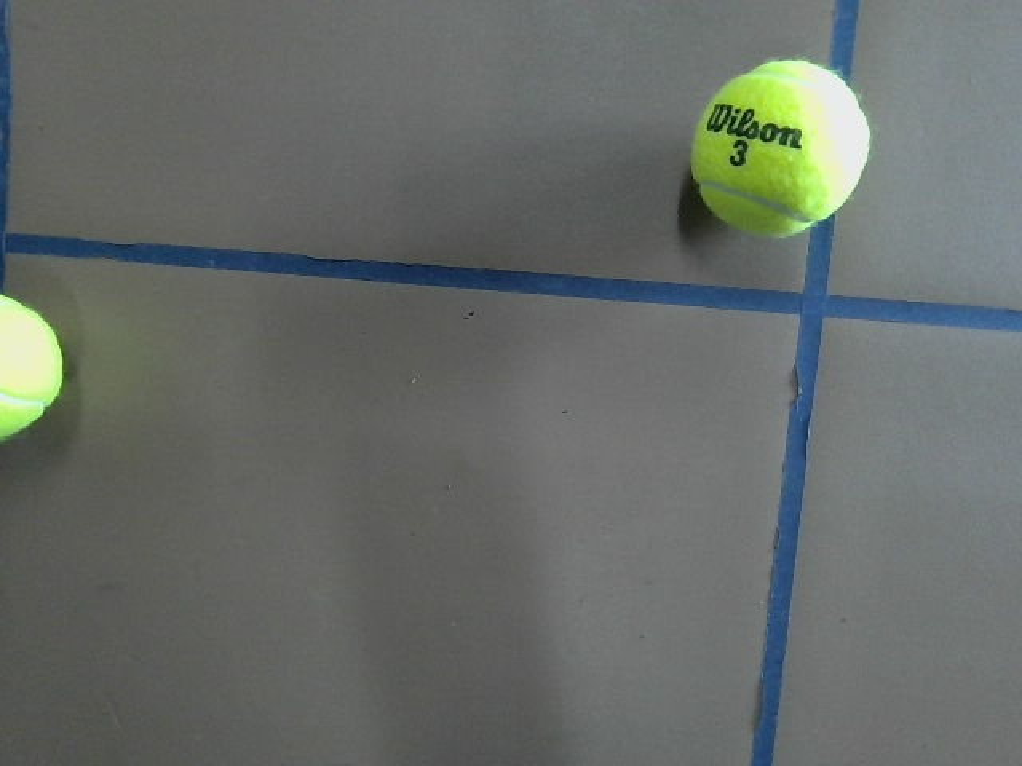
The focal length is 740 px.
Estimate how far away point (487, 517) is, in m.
0.359
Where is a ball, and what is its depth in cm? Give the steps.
Position in the image: (783, 136)
Edges: (743, 75), (816, 221)
Size in pixels = √((816 − 743)² + (221 − 75)²) = 163 px
Physical size ≈ 6.4 cm
Depth = focal length × physical size / size in pixels = 740 × 6.4 / 163 = 29.1 cm
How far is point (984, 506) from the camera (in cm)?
34.0
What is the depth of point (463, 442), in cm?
35.8
